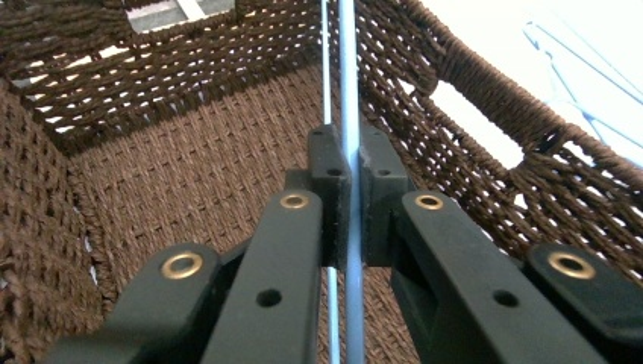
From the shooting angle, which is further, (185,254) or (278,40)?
(278,40)

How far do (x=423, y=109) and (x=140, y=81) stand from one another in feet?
0.742

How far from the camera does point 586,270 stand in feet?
0.197

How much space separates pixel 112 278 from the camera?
0.213 meters

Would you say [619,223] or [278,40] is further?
[278,40]

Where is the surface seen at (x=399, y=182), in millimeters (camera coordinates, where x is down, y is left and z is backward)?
(0, -20, -86)

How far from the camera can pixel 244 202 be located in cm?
25.1

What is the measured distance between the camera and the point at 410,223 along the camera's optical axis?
7.4 centimetres

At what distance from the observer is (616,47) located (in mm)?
430

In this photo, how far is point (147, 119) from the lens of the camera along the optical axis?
0.926 ft

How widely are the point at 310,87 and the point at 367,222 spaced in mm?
257

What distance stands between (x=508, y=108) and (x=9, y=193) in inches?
10.38

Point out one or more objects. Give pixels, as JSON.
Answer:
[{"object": "blue wire", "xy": [349, 69]}, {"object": "wall", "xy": [478, 120]}]

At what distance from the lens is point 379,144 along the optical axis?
0.104 meters

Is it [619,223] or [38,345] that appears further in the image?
[619,223]

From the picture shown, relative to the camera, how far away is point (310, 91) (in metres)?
0.320

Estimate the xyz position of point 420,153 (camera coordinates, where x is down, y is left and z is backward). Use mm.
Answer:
(-24, -83, -275)

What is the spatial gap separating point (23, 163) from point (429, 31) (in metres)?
0.258
